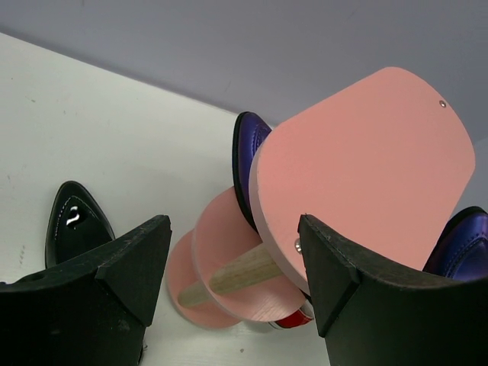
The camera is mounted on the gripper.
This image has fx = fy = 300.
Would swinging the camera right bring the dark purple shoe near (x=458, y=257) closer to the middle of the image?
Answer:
Yes.
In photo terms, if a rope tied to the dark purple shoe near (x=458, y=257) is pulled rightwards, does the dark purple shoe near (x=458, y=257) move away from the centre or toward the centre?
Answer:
Away from the centre.
